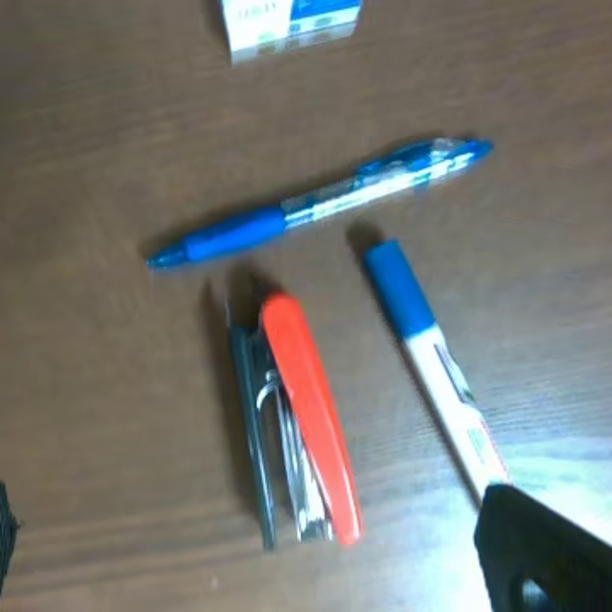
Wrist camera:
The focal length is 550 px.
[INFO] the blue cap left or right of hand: Right
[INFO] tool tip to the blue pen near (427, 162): 16.9 centimeters
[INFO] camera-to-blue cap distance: 21.6 centimeters
